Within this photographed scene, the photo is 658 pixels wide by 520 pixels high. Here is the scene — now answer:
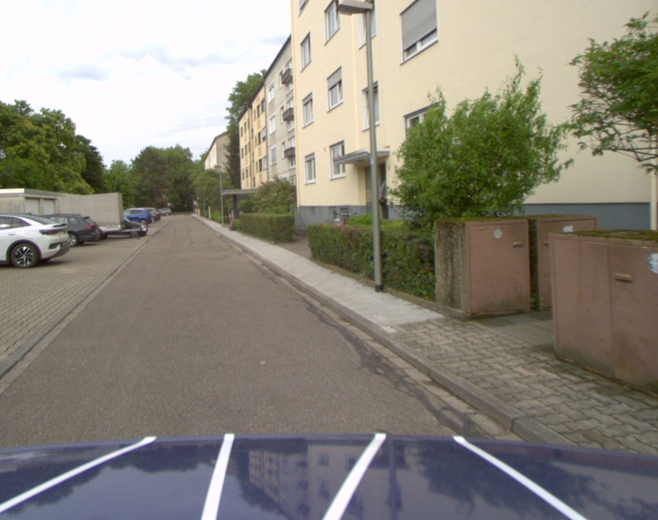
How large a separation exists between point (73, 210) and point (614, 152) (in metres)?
22.6

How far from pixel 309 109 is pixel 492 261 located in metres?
18.0

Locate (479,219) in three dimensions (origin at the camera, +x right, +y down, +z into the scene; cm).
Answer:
(185, -56, 633)

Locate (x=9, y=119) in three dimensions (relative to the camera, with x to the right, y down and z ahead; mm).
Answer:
(-32531, -14164, 38656)

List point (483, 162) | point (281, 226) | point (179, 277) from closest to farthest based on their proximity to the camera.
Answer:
point (483, 162), point (179, 277), point (281, 226)

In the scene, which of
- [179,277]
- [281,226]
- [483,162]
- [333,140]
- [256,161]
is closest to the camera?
[483,162]

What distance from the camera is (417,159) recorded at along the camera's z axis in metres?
6.65

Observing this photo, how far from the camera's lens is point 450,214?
646 cm

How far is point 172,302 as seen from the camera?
7460 mm

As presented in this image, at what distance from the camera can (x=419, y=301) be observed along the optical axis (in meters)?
6.43

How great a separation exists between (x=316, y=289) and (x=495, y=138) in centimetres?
401

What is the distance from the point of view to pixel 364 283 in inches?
322

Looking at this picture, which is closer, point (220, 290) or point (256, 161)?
point (220, 290)

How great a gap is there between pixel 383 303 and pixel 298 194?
54.3ft

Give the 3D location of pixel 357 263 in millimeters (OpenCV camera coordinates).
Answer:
(417, 37, 8257)

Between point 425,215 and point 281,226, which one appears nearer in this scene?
point 425,215

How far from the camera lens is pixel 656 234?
6.62m

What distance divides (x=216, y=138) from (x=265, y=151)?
30.9 metres

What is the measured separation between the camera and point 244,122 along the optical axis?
177 feet

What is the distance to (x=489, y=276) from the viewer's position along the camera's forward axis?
5547mm

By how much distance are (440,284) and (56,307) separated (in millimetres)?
6250

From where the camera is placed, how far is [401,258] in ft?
22.0

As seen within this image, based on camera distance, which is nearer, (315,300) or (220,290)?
(315,300)
